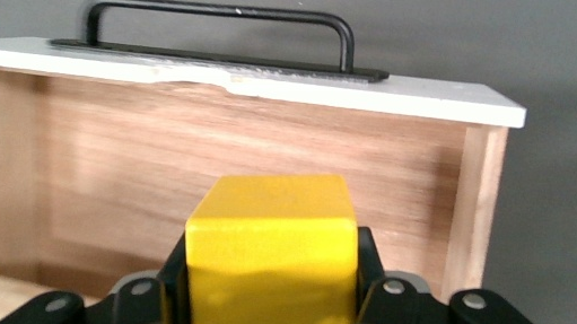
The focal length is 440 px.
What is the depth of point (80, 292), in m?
0.330
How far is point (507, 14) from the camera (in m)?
0.357
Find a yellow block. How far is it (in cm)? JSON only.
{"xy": [270, 239], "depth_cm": 12.0}
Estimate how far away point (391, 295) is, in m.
0.112
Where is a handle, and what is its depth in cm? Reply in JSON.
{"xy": [95, 6], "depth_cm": 25.7}
